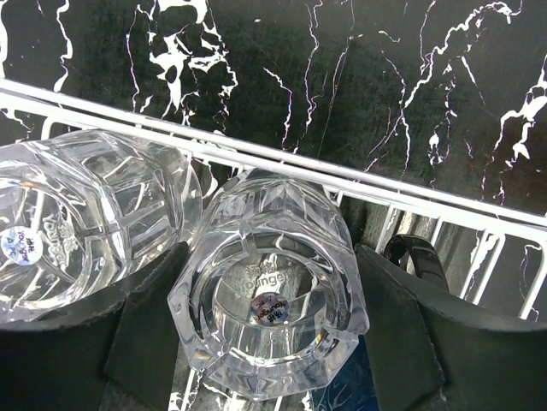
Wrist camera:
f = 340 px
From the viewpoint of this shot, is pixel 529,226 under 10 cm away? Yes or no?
No
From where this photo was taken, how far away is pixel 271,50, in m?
0.191 m
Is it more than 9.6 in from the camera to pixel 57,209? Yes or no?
No
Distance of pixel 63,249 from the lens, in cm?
10.7 cm
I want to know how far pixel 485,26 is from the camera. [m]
0.192 m
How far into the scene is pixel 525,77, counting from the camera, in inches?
7.9 in
